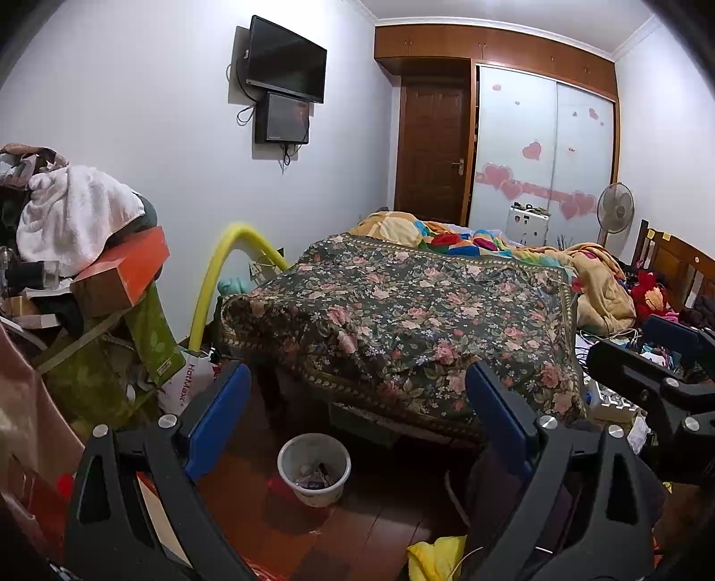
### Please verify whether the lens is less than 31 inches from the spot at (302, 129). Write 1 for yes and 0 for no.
0

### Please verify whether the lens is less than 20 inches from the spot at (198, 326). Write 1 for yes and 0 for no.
0

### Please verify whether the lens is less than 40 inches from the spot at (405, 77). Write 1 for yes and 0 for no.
0

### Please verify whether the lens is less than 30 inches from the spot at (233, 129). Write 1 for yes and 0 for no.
0

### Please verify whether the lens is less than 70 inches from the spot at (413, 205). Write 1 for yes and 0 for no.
0

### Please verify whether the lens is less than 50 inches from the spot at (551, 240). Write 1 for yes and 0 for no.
0

